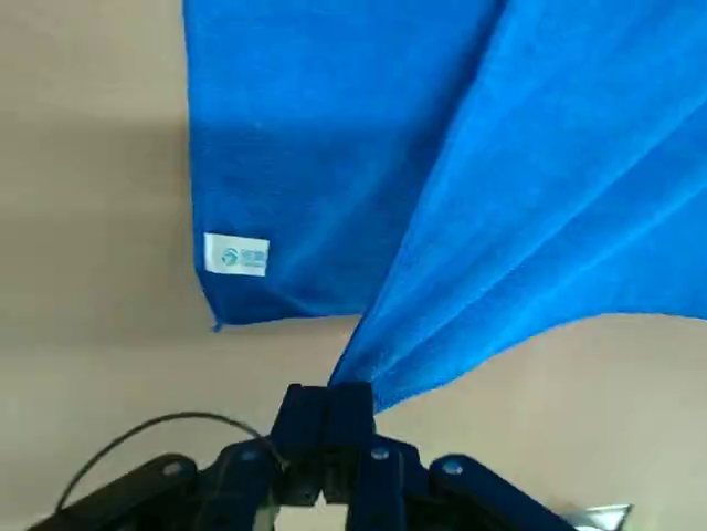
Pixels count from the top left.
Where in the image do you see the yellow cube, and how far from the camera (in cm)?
Not in view
Has the blue towel at (441, 166) got more than 12 centimetres of space between it and the camera?
Yes
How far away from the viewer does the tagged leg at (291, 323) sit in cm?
No tagged leg in view
